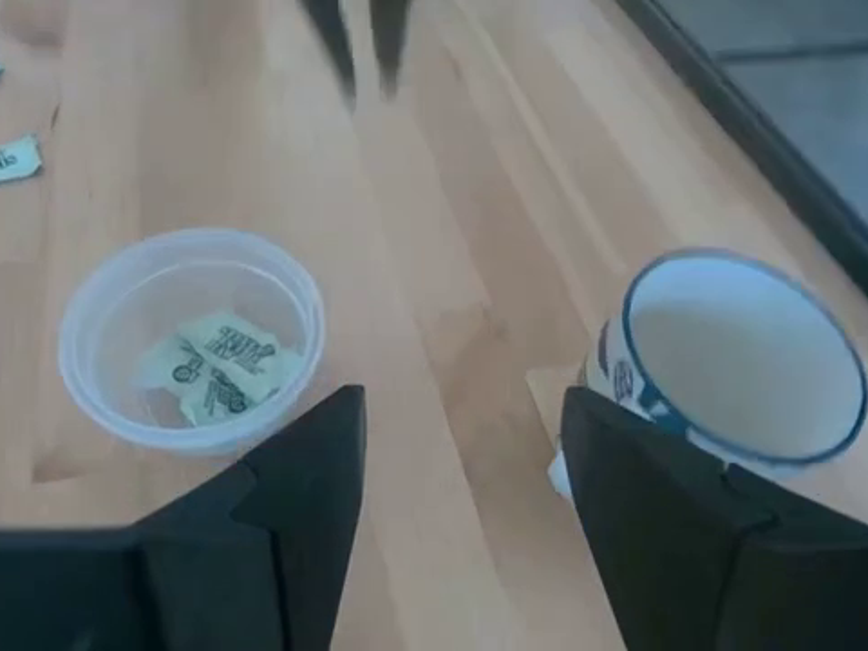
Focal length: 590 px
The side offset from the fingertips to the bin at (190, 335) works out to twelve centimetres to the left.
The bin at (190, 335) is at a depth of twenty-eight centimetres.
